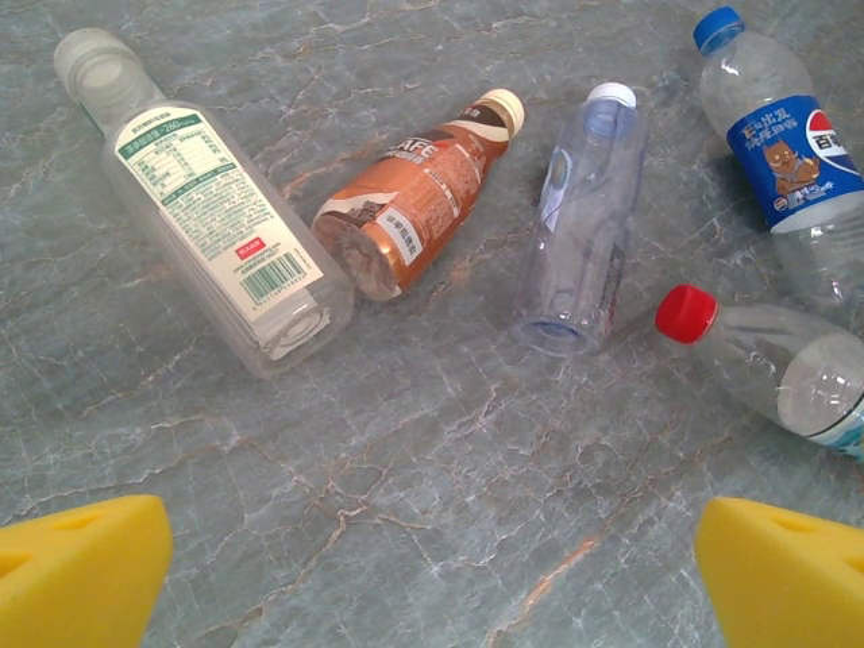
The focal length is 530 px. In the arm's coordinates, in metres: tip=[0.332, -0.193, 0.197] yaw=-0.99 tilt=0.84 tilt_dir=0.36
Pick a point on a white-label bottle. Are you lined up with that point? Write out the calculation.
White-label bottle: at (274, 293)
Spot straight below the gripper: (350, 523)
Gap right in the image ~ -0.040 m
Gap up in the image ~ 0.092 m
Image right, in the arm's axes = (cos(yaw), sin(yaw)) = (cos(-0.99), sin(-0.99)) = (0.549, -0.836)
Image up, in the arm's axes = (-sin(yaw), cos(yaw)) = (0.836, 0.549)
Move = gap right * image right + gap up * image up = -0.040 * (0.549, -0.836) + 0.092 * (0.836, 0.549) = (0.055, 0.084) m
New position = tip + move = (0.332, -0.193) + (0.055, 0.084) = (0.387, -0.109) m
Length of the move = sqrt(0.055**2 + 0.084**2) = 0.100 m
Lined up (within 0.02 m)? 0.100 >= 0.02, so no
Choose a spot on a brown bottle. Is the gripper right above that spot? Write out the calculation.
Brown bottle: at (388, 223)
Spot straight below the gripper: (350, 523)
Gap right in the image ~ 0.008 m
Gap up in the image ~ 0.132 m
Image right, in the arm's axes = (cos(yaw), sin(yaw)) = (cos(-0.99), sin(-0.99)) = (0.549, -0.836)
Image up, in the arm's axes = (-sin(yaw), cos(yaw)) = (0.836, 0.549)
Move = gap right * image right + gap up * image up = 0.008 * (0.549, -0.836) + 0.132 * (0.836, 0.549) = (0.115, 0.066) m
New position = tip + move = (0.332, -0.193) + (0.115, 0.066) = (0.447, -0.127) m
Length of the move = sqrt(0.115**2 + 0.066**2) = 0.133 m
Lined up (within 0.02 m)? 0.133 >= 0.02, so no
